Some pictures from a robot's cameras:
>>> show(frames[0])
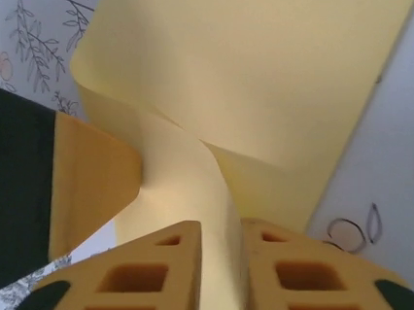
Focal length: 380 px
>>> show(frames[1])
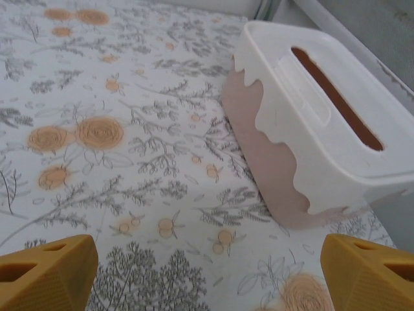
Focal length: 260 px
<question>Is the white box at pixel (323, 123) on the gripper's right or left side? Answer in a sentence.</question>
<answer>The side of the gripper that the white box at pixel (323, 123) is on is the right.</answer>
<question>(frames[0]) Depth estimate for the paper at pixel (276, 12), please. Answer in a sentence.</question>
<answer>Relative to the camera, the paper at pixel (276, 12) sits at a depth of 0.105m.</answer>
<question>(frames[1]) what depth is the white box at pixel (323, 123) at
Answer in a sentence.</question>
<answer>The white box at pixel (323, 123) lies at roughly 0.187m from the camera.</answer>
